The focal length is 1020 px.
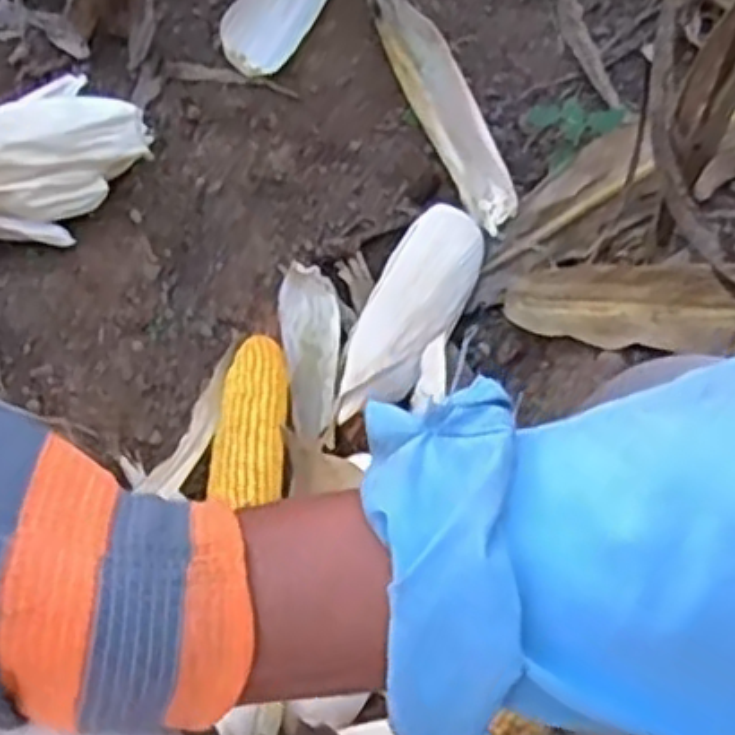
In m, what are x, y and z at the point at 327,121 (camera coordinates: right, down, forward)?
(-0.037, -0.222, 0.916)

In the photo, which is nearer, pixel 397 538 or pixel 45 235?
pixel 397 538

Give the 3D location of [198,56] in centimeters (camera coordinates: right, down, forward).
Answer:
(-14.9, -27.4, 88.7)

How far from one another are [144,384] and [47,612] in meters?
0.560

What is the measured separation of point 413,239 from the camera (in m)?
0.848

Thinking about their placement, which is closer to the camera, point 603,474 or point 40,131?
point 603,474

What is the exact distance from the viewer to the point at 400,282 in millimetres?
823

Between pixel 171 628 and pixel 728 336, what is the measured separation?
683mm

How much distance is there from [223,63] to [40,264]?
0.246 metres

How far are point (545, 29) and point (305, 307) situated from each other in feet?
1.241

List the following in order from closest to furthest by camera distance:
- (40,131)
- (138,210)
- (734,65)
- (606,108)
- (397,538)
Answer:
1. (397,538)
2. (734,65)
3. (40,131)
4. (138,210)
5. (606,108)

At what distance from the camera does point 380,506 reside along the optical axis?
0.257 m

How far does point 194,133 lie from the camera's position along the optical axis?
34.38 inches

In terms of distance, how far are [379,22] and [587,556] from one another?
0.759 metres

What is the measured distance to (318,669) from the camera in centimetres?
26.1

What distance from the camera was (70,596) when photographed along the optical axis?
0.235 m

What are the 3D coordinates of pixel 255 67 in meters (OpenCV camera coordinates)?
(-0.097, -0.260, 0.875)

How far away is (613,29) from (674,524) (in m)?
0.837

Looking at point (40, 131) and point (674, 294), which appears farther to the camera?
point (674, 294)

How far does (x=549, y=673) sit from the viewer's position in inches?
10.31

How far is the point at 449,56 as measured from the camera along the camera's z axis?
0.912 metres

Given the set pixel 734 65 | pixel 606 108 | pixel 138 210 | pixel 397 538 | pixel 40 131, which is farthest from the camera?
pixel 606 108

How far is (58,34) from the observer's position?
893 millimetres
